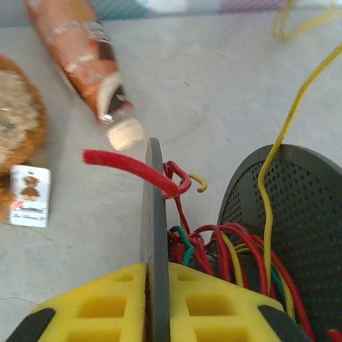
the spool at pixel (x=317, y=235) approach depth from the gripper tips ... 1.0 in.
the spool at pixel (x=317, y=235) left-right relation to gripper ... Right.
